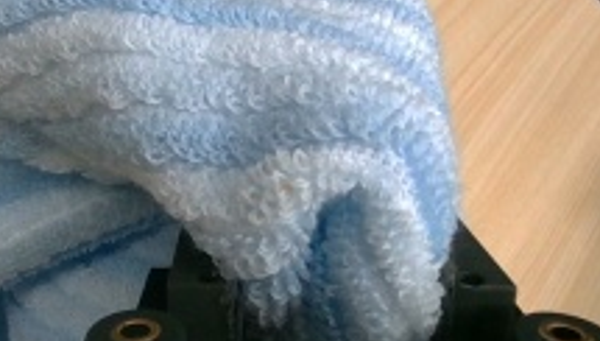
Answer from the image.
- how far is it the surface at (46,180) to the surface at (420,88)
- 5.9 centimetres
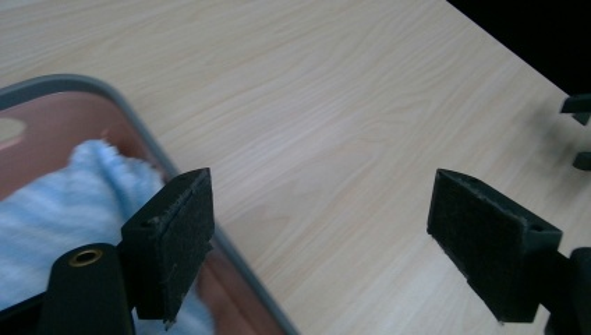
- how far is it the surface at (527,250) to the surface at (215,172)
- 24.1 centimetres
